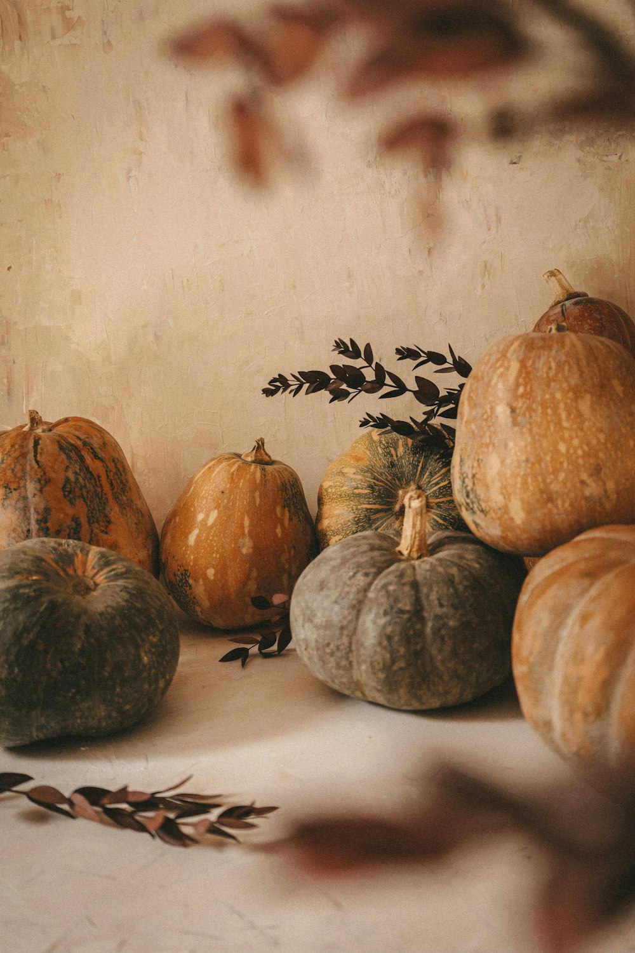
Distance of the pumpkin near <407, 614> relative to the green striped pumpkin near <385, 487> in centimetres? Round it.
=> ~28 cm
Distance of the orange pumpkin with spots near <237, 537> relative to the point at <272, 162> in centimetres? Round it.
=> ~52 cm
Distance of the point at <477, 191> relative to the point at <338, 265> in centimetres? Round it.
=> ~21 cm
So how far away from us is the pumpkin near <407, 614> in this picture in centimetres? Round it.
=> Roughly 109 cm.
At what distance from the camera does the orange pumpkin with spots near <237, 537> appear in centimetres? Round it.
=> 134 cm.
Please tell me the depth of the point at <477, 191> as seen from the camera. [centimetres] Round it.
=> About 145 cm.
